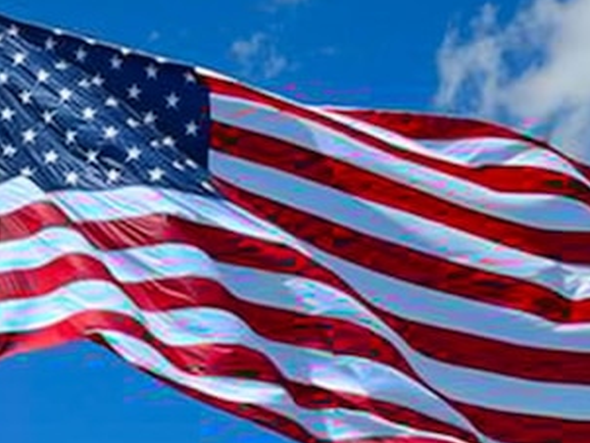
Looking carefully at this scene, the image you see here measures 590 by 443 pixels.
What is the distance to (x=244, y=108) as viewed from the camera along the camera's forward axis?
26.1m

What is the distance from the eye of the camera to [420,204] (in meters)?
27.0

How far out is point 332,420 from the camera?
24.2m

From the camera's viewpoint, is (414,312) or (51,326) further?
(414,312)

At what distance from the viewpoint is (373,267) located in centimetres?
2620

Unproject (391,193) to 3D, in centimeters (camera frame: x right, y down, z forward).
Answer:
(116, -34, 2685)

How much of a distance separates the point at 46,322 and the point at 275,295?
10.9 ft

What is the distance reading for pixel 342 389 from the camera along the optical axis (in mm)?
24481

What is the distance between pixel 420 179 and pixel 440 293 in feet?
4.88

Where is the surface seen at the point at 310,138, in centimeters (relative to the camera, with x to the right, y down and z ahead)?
(19, -99, 2644)

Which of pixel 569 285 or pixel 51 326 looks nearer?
pixel 51 326

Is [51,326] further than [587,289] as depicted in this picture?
No

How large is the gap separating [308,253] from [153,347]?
3.32 meters

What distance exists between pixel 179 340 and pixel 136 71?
371 centimetres

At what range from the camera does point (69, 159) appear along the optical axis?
24107 millimetres

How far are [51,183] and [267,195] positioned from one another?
10.3ft

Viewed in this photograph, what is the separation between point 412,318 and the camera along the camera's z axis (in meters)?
26.3

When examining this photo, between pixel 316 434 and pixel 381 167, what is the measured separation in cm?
426

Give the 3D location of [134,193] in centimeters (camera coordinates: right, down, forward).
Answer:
(-177, -31, 2432)

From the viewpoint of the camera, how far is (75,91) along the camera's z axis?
24.6 metres

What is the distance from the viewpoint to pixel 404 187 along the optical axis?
88.4ft
